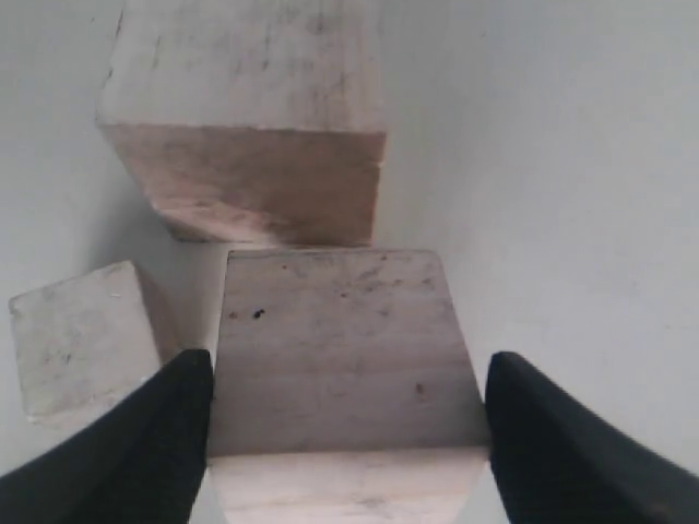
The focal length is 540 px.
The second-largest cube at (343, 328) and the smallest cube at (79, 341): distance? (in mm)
about 92 millimetres
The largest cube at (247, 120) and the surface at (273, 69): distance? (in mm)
about 19 millimetres
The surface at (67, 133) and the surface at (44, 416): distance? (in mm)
about 132 millimetres
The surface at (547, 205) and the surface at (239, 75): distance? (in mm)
about 140 millimetres
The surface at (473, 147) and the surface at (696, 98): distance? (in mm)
about 110 millimetres
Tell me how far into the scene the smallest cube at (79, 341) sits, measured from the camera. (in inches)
about 6.4 inches
